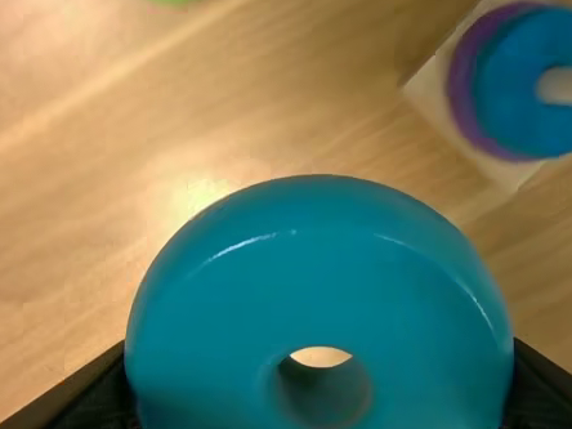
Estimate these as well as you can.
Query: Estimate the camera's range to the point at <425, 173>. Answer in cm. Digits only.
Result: 28.1
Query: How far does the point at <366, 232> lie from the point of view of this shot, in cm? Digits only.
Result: 6.5
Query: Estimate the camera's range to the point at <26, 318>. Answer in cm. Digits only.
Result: 30.8
